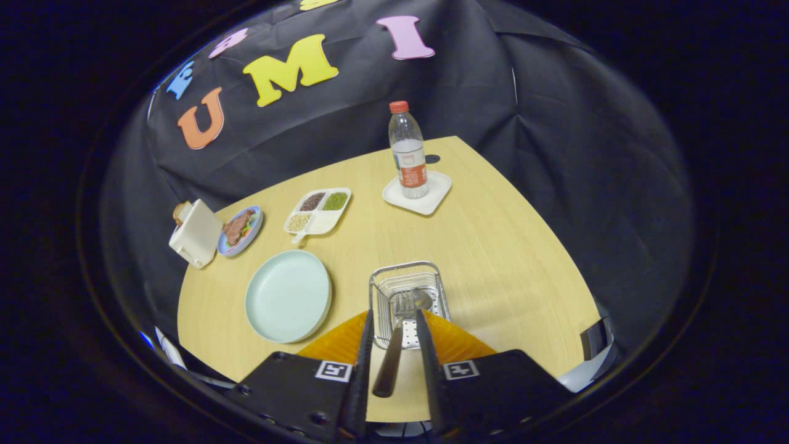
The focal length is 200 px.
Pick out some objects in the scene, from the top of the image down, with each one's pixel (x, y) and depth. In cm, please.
- clear plastic bottle: [405, 137], 30.8 cm
- white square plate: [439, 184], 43.9 cm
- blue plate: [258, 216], 46.7 cm
- white divided tray: [320, 221], 41.8 cm
- light green plate: [289, 296], 29.3 cm

